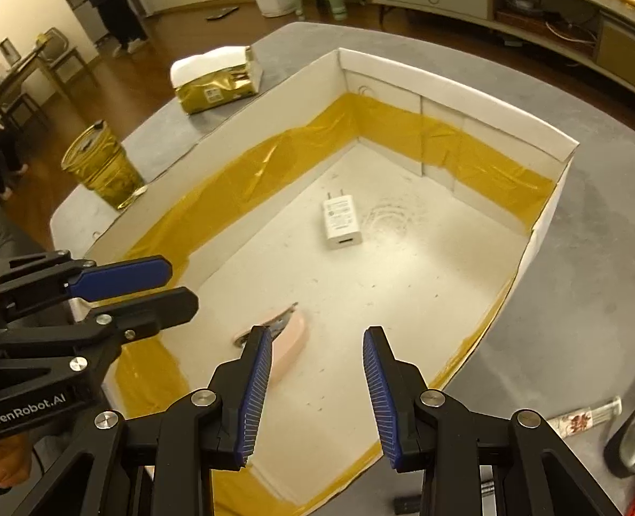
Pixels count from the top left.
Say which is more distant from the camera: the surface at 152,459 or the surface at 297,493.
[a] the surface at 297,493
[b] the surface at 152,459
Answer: a
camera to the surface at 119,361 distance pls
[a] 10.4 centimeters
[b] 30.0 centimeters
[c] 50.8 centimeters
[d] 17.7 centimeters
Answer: d
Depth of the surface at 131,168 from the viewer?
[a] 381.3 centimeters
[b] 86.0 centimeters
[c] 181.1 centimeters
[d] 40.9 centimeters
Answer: d
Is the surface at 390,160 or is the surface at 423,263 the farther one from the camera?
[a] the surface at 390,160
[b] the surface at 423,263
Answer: a
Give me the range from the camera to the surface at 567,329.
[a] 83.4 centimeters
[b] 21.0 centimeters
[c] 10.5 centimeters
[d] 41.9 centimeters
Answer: b
